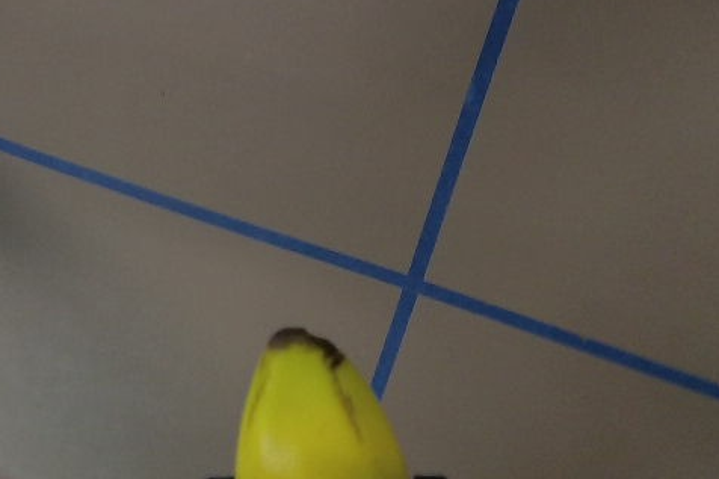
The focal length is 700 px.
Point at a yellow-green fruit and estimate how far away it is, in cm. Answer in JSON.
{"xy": [317, 441], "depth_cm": 14.1}
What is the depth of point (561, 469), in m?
0.44
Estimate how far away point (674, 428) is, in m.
0.41
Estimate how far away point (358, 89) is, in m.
0.41
